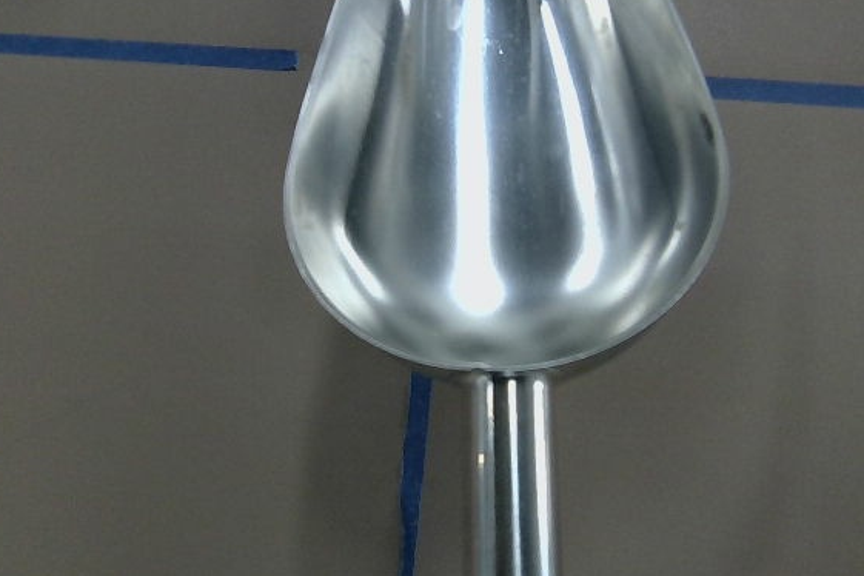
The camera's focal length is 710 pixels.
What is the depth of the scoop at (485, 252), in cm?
18.2
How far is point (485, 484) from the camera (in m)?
0.135
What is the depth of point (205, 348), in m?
0.321
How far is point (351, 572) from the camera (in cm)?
31.0
